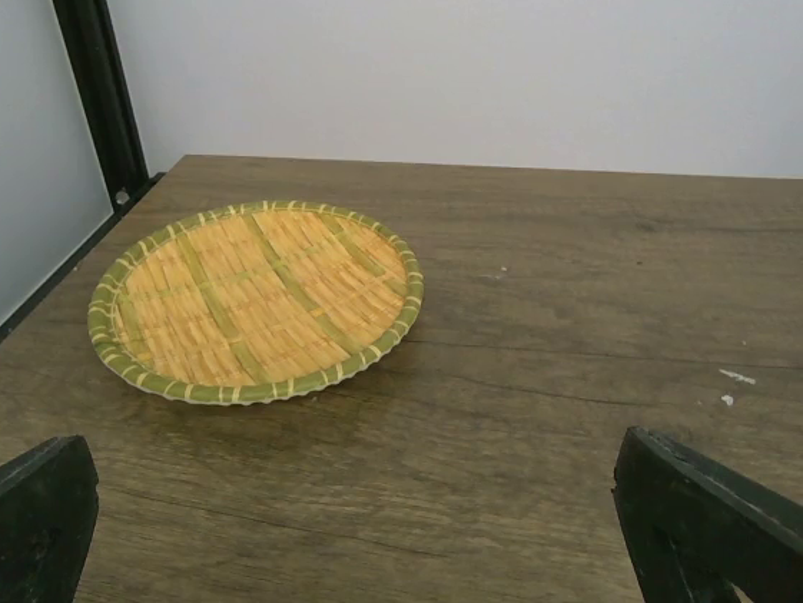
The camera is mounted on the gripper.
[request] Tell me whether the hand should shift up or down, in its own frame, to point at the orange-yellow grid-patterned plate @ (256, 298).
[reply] down
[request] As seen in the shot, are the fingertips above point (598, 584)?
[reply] yes
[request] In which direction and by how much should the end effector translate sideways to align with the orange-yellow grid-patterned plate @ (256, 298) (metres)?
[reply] 0.054 left
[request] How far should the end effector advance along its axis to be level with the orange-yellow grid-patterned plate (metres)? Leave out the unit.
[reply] 0.210
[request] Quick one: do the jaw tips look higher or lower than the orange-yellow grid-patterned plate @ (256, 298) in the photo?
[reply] lower
